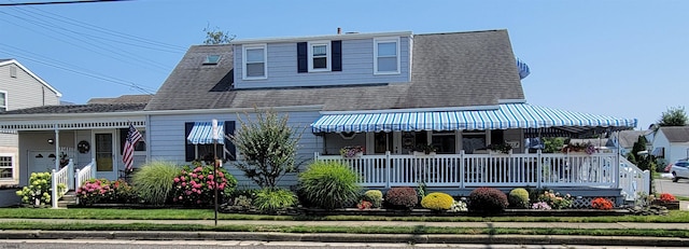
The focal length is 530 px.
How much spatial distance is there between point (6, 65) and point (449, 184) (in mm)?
26892

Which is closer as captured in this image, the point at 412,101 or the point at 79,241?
the point at 79,241

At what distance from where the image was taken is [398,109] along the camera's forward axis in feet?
51.6

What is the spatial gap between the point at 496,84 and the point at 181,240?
1050cm

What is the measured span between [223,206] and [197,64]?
837 cm

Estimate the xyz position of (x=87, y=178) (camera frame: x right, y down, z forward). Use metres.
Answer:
(-8.38, 1.76, 17.16)

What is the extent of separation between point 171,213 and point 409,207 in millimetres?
6080

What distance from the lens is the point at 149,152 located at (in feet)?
57.9

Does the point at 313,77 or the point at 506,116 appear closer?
the point at 506,116

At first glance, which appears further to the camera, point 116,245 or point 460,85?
point 460,85

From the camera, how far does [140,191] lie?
15273mm

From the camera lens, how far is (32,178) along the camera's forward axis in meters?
16.4

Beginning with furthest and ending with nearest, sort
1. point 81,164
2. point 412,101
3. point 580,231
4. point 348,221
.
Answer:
point 81,164 → point 412,101 → point 348,221 → point 580,231

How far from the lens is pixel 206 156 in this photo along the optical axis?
17.3 metres

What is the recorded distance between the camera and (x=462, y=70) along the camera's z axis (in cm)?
1766

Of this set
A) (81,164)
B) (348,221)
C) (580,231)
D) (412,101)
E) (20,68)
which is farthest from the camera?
(20,68)

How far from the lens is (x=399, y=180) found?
14.8 m

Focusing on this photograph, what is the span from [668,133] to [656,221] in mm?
56093

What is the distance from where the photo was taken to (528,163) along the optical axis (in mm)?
13883

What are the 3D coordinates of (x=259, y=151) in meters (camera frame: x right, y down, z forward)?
(-2.26, 0.72, 14.08)

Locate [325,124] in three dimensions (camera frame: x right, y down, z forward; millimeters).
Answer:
(-534, 0, 14891)

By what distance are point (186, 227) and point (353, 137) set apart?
7.19 m

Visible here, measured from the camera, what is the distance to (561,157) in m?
13.8
